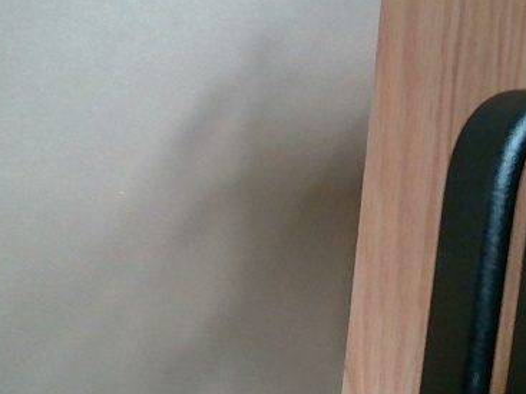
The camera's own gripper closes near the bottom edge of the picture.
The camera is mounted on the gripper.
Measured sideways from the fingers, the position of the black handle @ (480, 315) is 4.6 cm right.
